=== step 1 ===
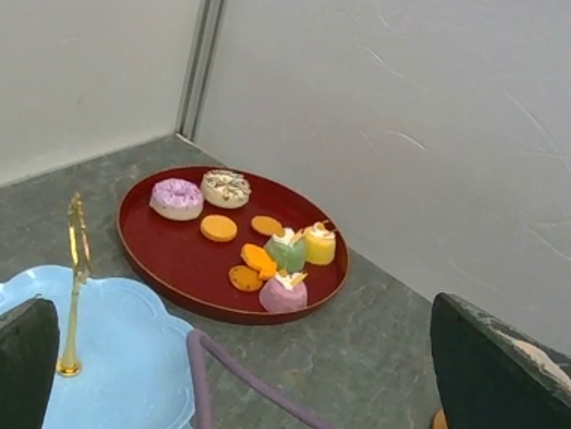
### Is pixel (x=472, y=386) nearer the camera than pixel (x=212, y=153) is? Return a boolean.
true

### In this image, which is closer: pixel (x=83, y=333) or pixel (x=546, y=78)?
pixel (x=83, y=333)

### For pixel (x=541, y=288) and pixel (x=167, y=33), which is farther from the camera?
pixel (x=167, y=33)

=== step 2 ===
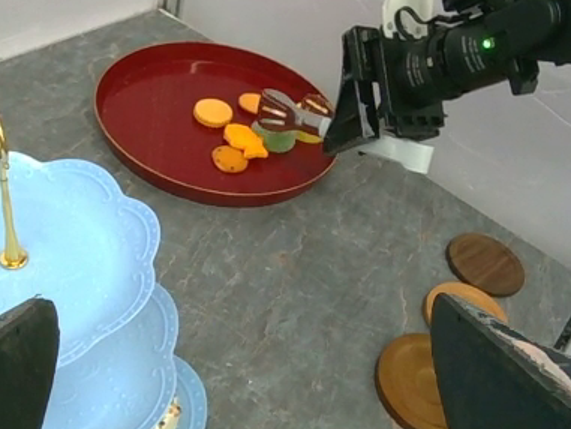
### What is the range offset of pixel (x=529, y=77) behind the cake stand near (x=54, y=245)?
15.1 cm

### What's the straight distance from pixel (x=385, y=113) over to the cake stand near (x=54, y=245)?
32.5 cm

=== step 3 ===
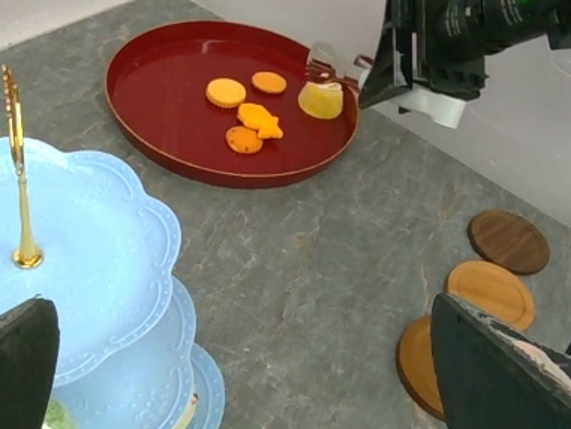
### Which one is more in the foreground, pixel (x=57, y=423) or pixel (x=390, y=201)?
pixel (x=57, y=423)

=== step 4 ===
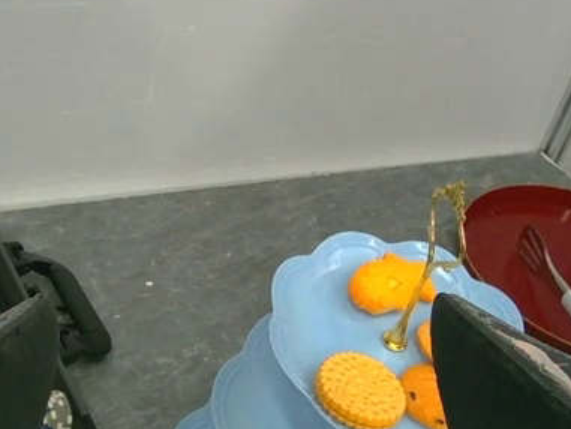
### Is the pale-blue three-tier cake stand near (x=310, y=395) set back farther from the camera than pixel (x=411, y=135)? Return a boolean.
false

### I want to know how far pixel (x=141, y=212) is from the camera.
75.4 cm

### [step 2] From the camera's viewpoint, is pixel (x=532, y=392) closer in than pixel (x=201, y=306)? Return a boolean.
true

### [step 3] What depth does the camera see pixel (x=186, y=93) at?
78.0 cm

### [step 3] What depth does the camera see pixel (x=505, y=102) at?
77.7 cm

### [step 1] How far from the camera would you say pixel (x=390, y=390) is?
70.8 cm

